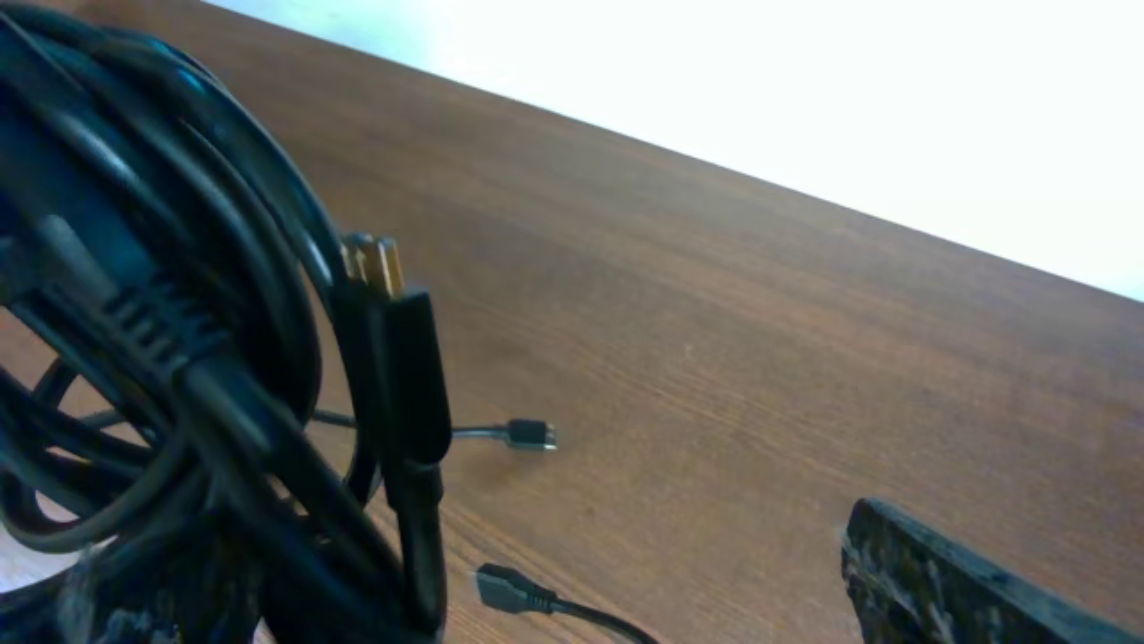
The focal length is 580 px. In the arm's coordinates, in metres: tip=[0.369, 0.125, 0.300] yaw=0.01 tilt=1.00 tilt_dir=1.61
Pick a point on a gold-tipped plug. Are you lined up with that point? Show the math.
Gold-tipped plug: at (372, 267)
Going straight down, the gripper lands: below the picture
Gap right in the picture ≈ -0.029 m
Gap up in the picture ≈ 0.033 m
Picture right, in the arm's axes = (cos(yaw), sin(yaw)) = (cos(0.01), sin(0.01)) = (1.000, 0.010)
Picture up, in the arm's axes = (-sin(yaw), cos(yaw)) = (-0.010, 1.000)
Move = gap right × picture right + gap up × picture up = -0.029 × (1.000, 0.010) + 0.033 × (-0.010, 1.000) = (-0.029, 0.033) m
New position = tip + move = (0.369, 0.125) + (-0.029, 0.033) = (0.340, 0.158) m
Distance to move = √((-0.029)² + 0.033²) = 0.044 m
Lined up (within 0.02 m)? 0.044 ≥ 0.02, so no
